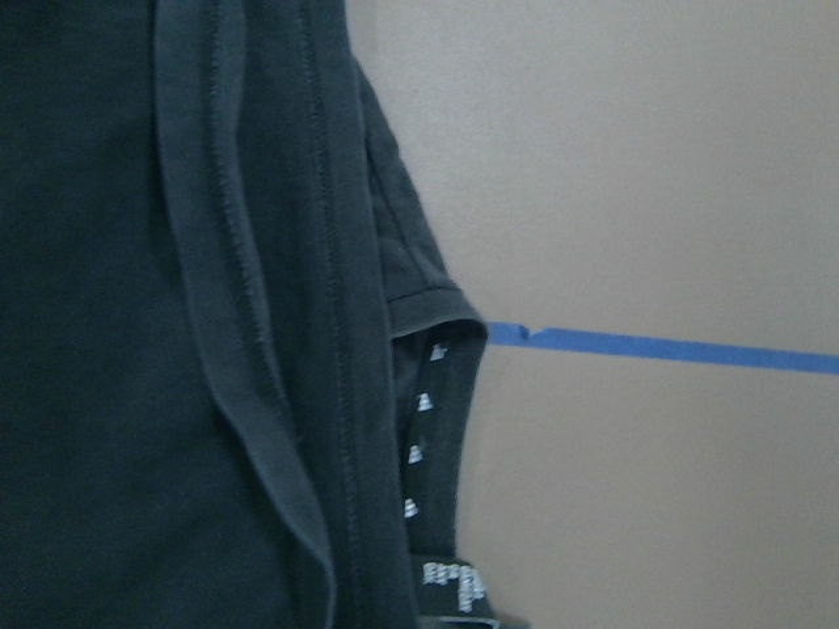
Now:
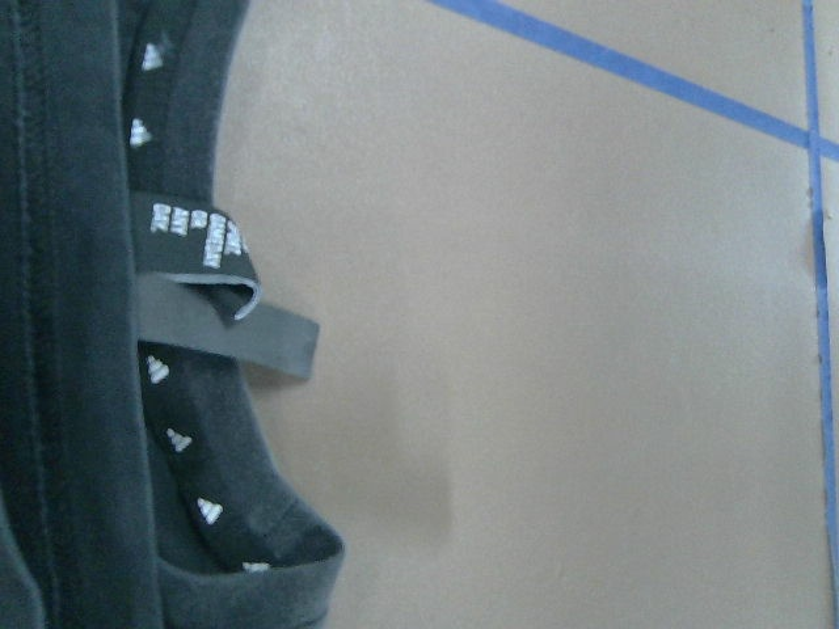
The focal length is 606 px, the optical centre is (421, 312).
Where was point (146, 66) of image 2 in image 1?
[411, 460]
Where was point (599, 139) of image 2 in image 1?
[740, 427]
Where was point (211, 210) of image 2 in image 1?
[461, 562]
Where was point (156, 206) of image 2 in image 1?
[426, 565]
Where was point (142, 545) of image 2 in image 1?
out of view
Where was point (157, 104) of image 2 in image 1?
[420, 486]
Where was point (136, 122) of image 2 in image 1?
[408, 501]
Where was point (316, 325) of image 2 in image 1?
[527, 628]
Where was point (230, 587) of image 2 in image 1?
out of view
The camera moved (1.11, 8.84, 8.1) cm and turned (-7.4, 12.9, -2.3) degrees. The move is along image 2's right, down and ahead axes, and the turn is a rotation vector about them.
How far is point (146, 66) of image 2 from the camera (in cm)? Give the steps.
Match in image 1: (411, 460)
Lens distortion: small
Without the rotation = (411, 460) rotated by (7.4, -12.9, 2.3) degrees = (269, 379)
Disparity in y = 379 - 66 = 313 px
Pixels from centre = 379 - 312 = 67 px
Depth = (focal length · move down - pixels from centre · move ahead) / disparity = (606 · 8.84 - 67 · 8.1) / 313 = (5357.04 - 542.7) / 313 = 4814.34 / 313 = 15.4 cm
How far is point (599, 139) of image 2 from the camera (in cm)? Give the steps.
Match in image 1: (740, 427)
Lens distortion: small
Without the rotation = (740, 427) rotated by (7.4, -12.9, 2.3) degrees = (575, 350)
Disparity in y = 350 - 139 = 211 px
Pixels from centre = 350 - 312 = 38 px
Depth = (focal length · move down - pixels from centre · move ahead) / disparity = (606 · 8.84 - 38 · 8.1) / 211 = (5357.04 - 307.8) / 211 = 5049.24 / 211 = 23.9 cm
